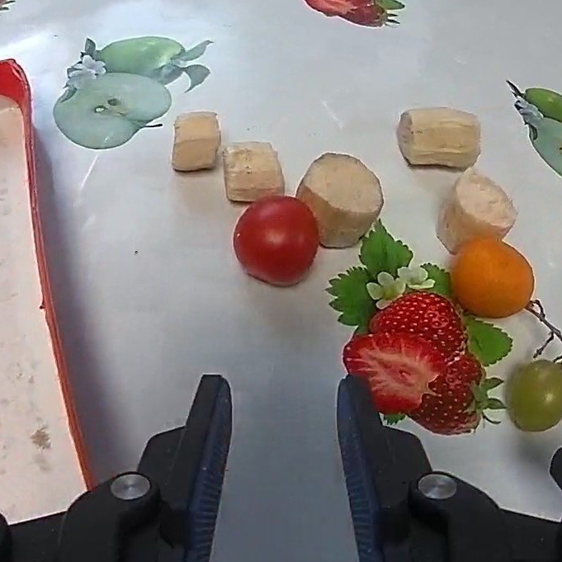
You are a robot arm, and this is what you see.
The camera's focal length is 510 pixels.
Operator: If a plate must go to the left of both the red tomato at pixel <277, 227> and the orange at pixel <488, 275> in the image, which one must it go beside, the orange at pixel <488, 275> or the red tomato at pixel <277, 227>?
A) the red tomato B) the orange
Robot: A
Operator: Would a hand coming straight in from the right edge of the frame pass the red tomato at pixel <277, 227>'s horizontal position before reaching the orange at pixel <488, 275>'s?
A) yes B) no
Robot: B
